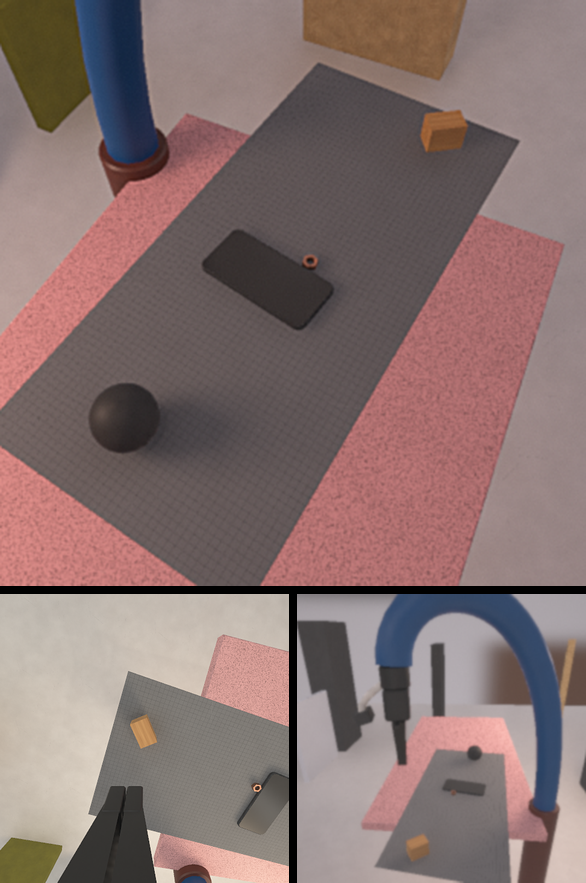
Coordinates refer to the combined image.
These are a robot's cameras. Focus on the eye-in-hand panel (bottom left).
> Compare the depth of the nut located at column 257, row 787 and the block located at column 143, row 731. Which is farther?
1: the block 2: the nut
2
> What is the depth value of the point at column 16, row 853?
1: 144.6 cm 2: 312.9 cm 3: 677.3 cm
1
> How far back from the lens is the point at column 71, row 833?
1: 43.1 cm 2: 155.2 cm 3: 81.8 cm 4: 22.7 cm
2
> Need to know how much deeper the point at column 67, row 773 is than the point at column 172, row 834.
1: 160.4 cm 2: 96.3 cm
2
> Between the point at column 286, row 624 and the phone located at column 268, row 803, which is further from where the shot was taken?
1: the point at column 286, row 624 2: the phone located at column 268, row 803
1
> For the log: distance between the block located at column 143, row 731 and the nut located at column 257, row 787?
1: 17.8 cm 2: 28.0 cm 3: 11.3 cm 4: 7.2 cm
2
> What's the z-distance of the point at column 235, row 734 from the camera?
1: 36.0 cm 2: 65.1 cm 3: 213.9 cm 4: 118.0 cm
1
